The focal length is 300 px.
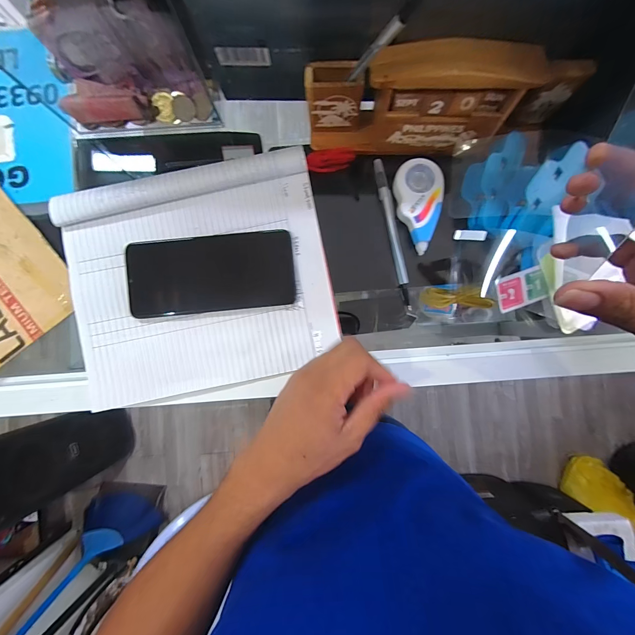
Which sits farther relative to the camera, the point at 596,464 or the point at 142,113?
the point at 596,464

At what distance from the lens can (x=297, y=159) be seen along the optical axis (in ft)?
0.94

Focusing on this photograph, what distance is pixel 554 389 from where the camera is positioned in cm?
136.8

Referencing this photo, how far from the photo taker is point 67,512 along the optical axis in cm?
126.0

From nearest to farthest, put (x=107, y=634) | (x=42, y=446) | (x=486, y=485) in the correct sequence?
(x=107, y=634) → (x=42, y=446) → (x=486, y=485)

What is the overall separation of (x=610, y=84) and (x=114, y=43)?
0.41 m

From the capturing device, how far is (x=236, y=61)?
26.2cm

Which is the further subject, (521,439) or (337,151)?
(521,439)

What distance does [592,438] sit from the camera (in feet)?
4.38

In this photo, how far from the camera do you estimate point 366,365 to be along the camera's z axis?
0.765 feet

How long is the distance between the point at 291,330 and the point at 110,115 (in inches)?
10.41

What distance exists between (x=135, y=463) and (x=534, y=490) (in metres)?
1.69

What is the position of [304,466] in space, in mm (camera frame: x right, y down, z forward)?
(-10, 113, 228)

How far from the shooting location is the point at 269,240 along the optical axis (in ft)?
1.33

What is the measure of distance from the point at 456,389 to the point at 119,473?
4.959 feet

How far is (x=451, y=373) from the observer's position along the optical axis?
1.018ft

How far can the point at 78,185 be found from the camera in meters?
0.32

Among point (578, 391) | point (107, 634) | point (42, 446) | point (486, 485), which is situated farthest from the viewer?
point (578, 391)

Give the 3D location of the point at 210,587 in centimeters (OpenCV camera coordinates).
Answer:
(-8.6, 21.8, 24.3)

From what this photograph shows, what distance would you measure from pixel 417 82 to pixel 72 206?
1.067ft

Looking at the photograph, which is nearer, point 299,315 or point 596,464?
point 299,315

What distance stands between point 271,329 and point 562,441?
163.0 cm

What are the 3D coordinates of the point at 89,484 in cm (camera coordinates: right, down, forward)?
(-93.6, 68.6, 123.2)
